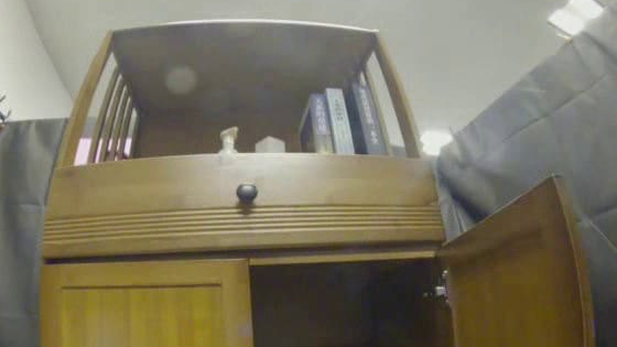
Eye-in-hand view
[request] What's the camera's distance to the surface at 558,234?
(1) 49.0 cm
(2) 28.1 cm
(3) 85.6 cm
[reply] 2
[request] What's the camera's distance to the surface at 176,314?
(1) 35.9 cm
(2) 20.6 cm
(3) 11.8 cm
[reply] 1
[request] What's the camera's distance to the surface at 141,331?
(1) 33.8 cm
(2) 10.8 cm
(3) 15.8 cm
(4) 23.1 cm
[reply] 1
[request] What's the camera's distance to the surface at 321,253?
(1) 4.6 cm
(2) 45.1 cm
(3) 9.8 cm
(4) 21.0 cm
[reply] 2
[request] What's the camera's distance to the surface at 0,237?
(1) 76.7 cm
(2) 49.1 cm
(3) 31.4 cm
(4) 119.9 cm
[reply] 1
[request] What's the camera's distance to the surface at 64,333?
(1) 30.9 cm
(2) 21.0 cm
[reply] 1
